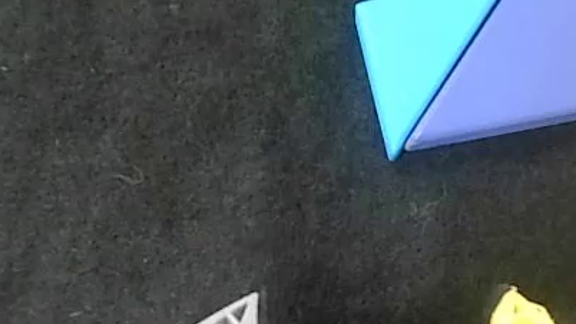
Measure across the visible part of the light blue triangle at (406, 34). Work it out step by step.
Physical span ≈ 2.4 cm
Edge pixels: (357, 2), (453, 65)
Span in the image = √((453 - 357)² + (65 - 2)²) = 115 px
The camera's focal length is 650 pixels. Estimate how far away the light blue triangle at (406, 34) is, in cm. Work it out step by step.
Distance from the camera = focal length · physical span / span in the image = 650 · 2.4 / 115 = 13.6 cm
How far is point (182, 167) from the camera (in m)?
0.144
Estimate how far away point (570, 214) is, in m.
0.138
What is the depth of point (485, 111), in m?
0.130
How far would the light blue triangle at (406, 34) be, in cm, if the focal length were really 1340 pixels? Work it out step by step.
Distance from the camera = focal length · physical span / span in the image = 1340 · 2.4 / 115 = 28.0 cm
